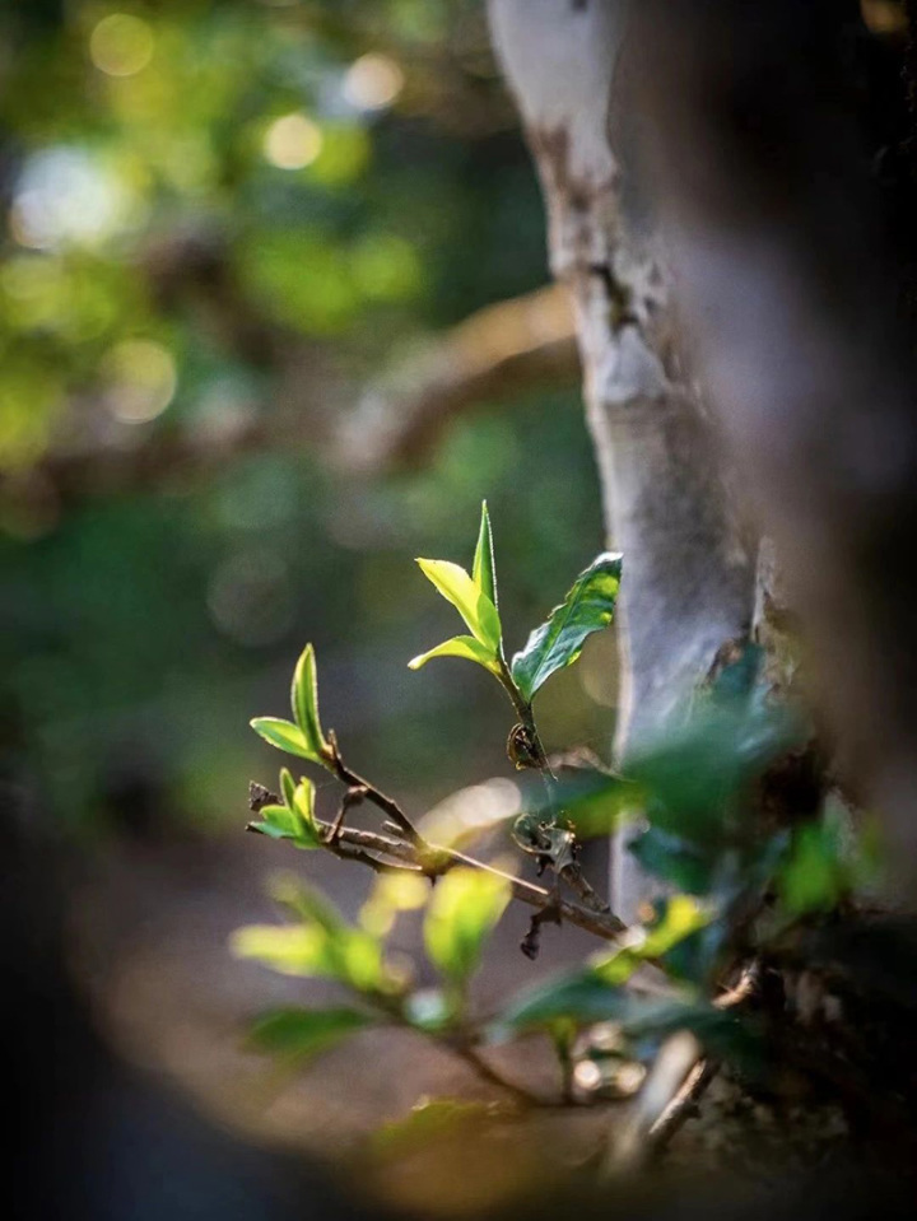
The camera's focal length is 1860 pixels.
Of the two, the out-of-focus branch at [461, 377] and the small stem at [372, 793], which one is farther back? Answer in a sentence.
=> Between the out-of-focus branch at [461, 377] and the small stem at [372, 793], the more distant from the lens is the out-of-focus branch.
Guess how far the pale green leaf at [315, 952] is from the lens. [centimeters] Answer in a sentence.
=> The pale green leaf at [315, 952] lies at roughly 37.0 centimeters from the camera.
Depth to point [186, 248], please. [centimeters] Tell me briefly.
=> The distance between the lens and point [186, 248] is 126.5 centimeters.
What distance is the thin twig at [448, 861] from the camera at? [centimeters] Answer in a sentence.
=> The depth at the thin twig at [448, 861] is 37.5 centimeters.
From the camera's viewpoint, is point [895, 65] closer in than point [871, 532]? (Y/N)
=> N
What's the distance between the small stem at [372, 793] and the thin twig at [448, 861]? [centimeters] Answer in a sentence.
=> The distance of the small stem at [372, 793] from the thin twig at [448, 861] is about 2.1 centimeters.
